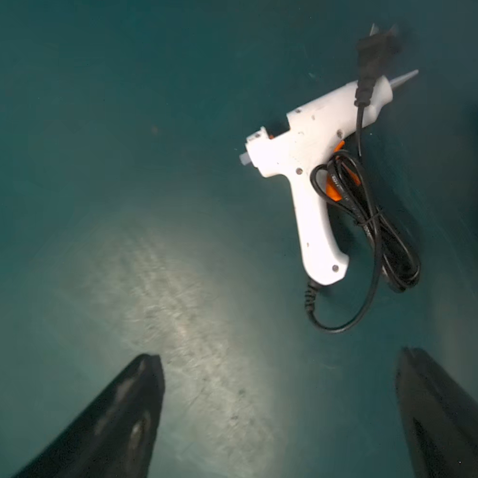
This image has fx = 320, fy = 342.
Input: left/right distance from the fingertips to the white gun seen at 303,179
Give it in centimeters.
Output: For the white gun seen at 303,179: 1.8 centimeters to the right.
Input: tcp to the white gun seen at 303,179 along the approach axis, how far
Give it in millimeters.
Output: That'd be 130 millimeters.
